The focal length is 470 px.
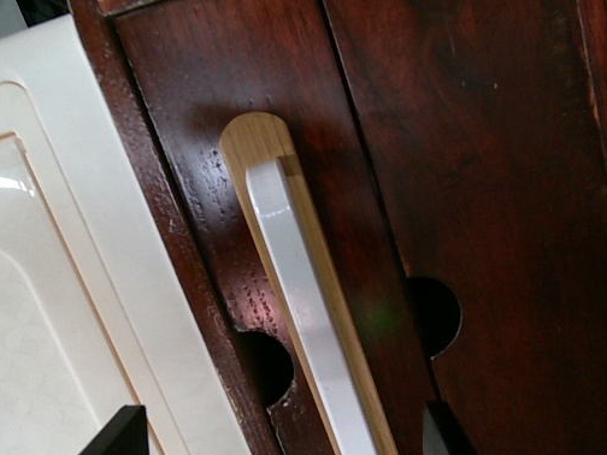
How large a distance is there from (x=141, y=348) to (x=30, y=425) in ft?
0.225

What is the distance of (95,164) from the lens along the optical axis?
0.643ft

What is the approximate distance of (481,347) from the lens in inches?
8.47

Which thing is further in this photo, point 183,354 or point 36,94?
point 183,354

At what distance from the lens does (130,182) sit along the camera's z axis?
0.198 metres

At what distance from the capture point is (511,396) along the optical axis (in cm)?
22.1

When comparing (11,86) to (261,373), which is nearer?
(11,86)

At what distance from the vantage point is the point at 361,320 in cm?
21.1

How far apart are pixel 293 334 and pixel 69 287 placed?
3.98 inches

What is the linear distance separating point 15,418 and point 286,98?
0.195 metres

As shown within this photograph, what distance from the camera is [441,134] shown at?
19.5 centimetres

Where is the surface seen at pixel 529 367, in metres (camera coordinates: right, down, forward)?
(0.108, 0.067, 0.219)

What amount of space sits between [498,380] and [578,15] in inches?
6.47

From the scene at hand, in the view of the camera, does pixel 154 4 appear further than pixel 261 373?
No

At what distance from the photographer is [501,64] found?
0.624ft

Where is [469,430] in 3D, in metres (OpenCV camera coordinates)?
(0.081, 0.100, 0.224)

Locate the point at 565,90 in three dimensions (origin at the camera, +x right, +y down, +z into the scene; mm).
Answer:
(110, -57, 193)

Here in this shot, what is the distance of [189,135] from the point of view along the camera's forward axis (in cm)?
19.4

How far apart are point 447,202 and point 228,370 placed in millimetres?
125

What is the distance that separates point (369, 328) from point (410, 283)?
0.091 ft

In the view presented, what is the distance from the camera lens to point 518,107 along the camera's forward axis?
0.194 meters
